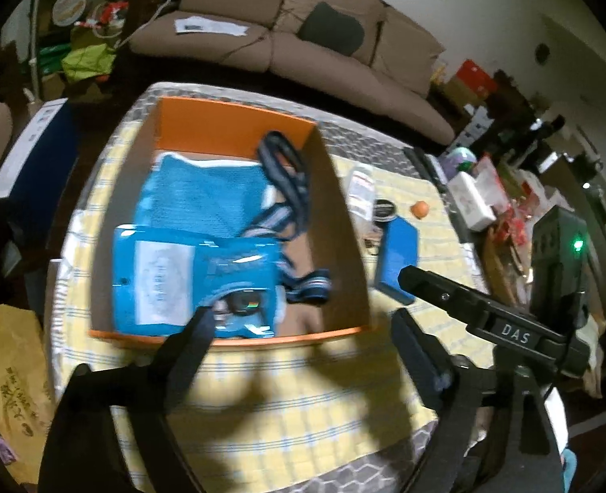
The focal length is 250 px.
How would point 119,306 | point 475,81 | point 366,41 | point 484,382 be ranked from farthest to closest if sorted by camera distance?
point 475,81
point 366,41
point 119,306
point 484,382

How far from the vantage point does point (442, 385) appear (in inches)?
2.62

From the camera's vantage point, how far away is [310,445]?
0.682ft

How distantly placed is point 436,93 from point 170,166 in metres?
1.924

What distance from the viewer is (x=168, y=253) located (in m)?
0.203

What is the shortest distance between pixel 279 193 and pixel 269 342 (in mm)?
203

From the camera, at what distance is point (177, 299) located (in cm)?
20.7

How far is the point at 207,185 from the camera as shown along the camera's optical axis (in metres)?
0.286

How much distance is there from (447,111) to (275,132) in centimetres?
166.7

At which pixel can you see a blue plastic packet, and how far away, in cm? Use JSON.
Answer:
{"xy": [192, 281], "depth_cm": 21.0}

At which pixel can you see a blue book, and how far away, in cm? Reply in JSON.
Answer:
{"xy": [398, 257], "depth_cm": 37.8}

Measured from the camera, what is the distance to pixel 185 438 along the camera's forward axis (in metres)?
0.166

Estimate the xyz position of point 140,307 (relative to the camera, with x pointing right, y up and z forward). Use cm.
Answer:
(-14.8, -5.6, 18.3)

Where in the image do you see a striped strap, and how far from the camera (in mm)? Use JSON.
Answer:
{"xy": [288, 173], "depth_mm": 306}

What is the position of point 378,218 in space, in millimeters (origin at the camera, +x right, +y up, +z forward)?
(132, 49, 411)

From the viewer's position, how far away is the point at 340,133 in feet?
1.822

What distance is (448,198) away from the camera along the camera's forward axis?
641 millimetres

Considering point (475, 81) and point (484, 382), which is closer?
point (484, 382)

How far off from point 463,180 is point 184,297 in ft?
2.446

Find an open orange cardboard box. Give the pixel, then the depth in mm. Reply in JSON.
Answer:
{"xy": [232, 123], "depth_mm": 309}

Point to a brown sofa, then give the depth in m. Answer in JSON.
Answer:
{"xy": [304, 45], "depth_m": 0.902}

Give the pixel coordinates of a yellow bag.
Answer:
[12,369]

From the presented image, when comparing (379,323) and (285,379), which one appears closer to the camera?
(285,379)
